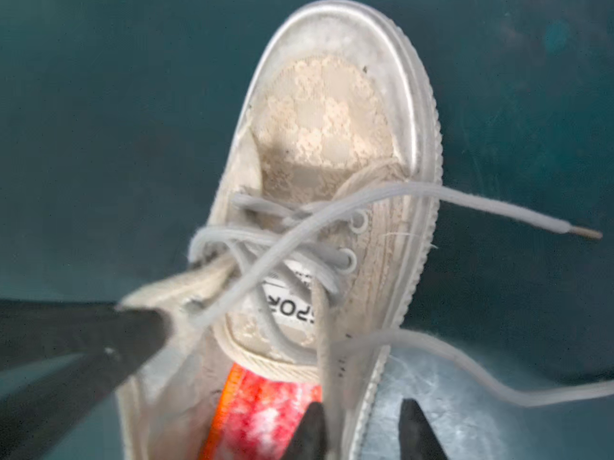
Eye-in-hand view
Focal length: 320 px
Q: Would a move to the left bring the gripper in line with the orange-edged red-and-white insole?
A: yes
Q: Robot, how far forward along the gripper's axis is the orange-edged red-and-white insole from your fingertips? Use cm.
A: 4.0
